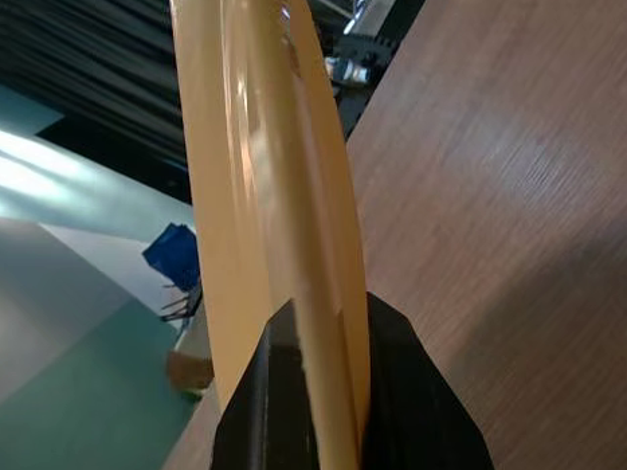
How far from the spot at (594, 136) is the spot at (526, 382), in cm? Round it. Straight line: 10 cm.
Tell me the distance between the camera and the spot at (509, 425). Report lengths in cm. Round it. The depth is 19 cm.
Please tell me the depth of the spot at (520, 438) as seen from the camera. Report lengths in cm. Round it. Maybe 18 cm.
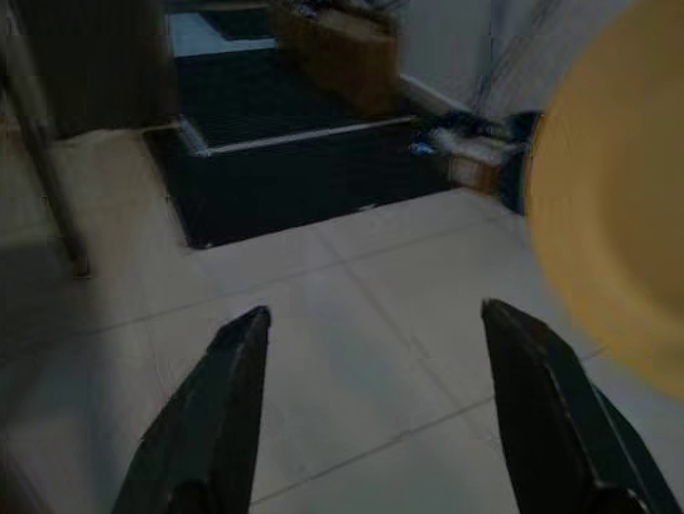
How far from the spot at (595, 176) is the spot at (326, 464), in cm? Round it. Straight line: 81 cm.
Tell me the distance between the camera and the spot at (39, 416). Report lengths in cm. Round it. The depth is 98 cm.
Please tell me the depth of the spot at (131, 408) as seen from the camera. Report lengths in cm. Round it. Maybe 100 cm.
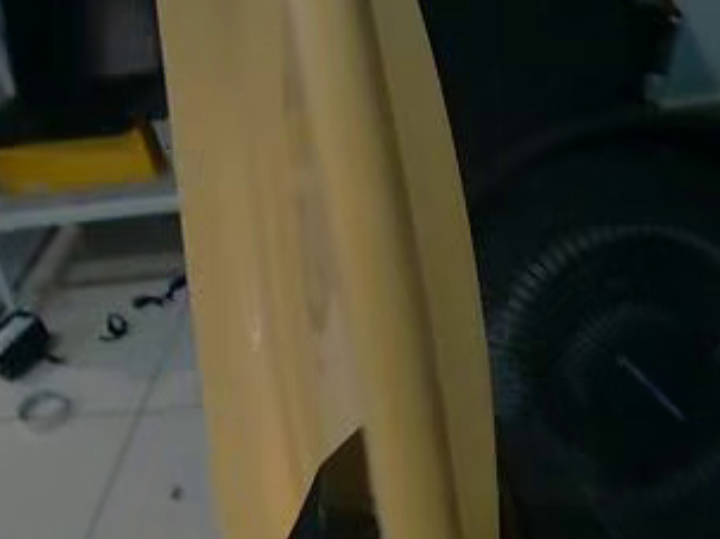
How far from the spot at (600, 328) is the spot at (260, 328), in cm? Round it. Straight line: 44 cm.
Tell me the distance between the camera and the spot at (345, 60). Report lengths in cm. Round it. The depth is 7 cm.
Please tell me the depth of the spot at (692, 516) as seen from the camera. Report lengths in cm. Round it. Maybe 62 cm.
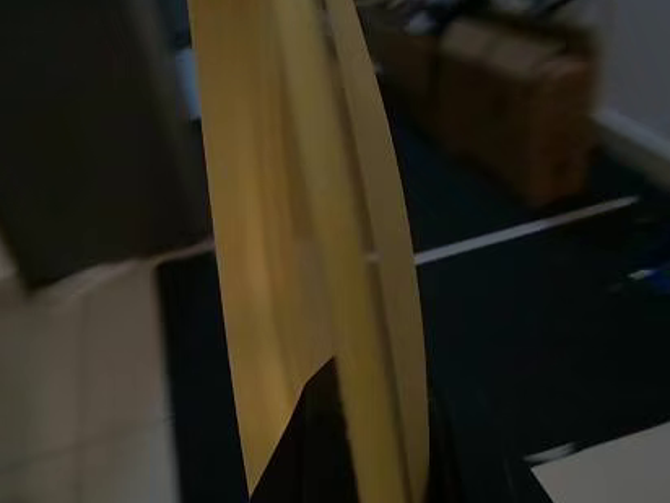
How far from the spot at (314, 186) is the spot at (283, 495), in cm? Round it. Straight line: 3 cm.
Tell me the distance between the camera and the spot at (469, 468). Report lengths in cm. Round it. The depth is 7 cm.
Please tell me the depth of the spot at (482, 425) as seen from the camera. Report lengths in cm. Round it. Maybe 8 cm.
